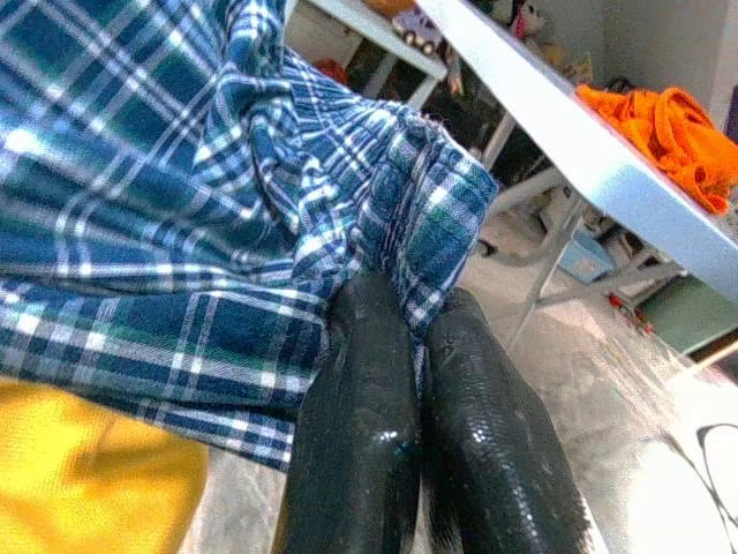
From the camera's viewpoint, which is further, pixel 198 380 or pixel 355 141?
pixel 355 141

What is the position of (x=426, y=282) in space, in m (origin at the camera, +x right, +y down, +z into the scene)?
(0.010, 0.001, 0.080)

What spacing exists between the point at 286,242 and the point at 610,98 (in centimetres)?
80.3

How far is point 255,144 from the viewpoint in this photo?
12.6 cm

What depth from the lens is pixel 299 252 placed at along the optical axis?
10.9cm

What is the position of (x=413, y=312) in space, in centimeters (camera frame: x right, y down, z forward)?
(0.7, 0.6, 7.9)

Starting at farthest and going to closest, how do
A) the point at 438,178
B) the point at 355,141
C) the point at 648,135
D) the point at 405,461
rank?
the point at 648,135, the point at 355,141, the point at 438,178, the point at 405,461

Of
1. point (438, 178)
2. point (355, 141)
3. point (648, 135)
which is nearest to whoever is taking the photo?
point (438, 178)

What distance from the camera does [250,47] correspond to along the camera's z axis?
13.0cm

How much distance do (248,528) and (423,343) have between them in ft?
2.558

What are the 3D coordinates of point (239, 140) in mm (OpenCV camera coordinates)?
(-35, -37, 125)

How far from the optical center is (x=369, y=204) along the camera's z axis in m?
0.100

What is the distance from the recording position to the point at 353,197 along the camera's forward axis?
0.117 metres

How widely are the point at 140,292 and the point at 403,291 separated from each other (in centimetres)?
5.2

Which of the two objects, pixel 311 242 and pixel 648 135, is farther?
pixel 648 135

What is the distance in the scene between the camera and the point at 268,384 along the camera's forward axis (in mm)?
90

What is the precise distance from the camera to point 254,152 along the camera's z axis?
0.125 meters

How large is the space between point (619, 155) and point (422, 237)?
0.371m

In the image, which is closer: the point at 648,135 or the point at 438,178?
the point at 438,178

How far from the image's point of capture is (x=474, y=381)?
62mm

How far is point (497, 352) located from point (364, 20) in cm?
149.5

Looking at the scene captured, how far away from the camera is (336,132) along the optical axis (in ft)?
0.442
